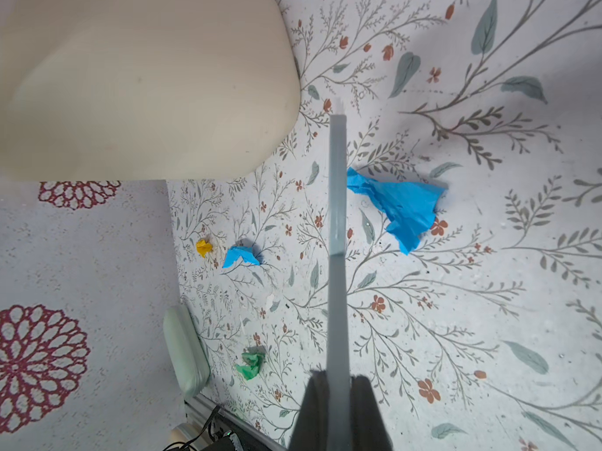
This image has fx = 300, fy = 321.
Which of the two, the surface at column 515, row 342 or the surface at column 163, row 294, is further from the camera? Between the surface at column 515, row 342 and the surface at column 163, row 294, the one lying at greater depth is the surface at column 163, row 294.
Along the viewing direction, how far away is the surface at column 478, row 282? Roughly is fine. The surface at column 478, row 282 sits 0.19 metres from the camera.
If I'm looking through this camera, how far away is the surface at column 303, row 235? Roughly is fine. The z-distance from the camera to the surface at column 303, row 235 is 0.34 metres.
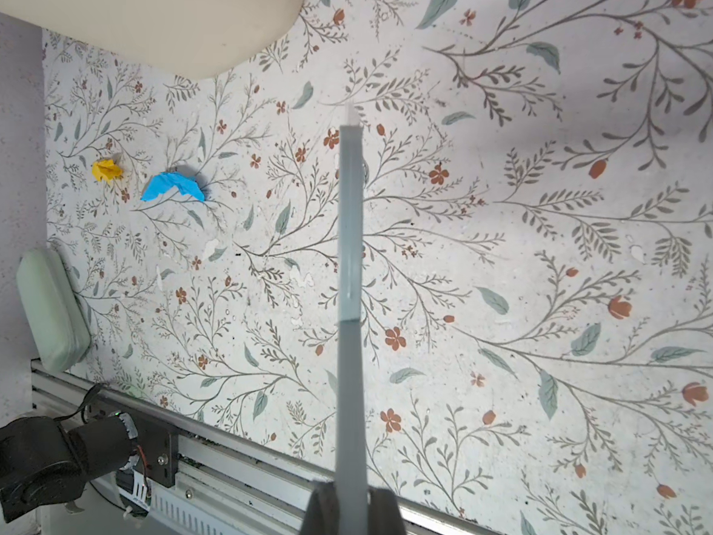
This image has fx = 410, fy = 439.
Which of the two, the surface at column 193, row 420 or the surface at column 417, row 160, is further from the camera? Between the surface at column 193, row 420 and the surface at column 417, row 160, the one lying at greater depth is the surface at column 193, row 420.
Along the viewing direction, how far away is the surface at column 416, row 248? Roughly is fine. The surface at column 416, row 248 sits 0.32 metres from the camera.
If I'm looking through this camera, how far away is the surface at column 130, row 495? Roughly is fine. The z-distance from the camera to the surface at column 130, row 495 is 0.54 metres.
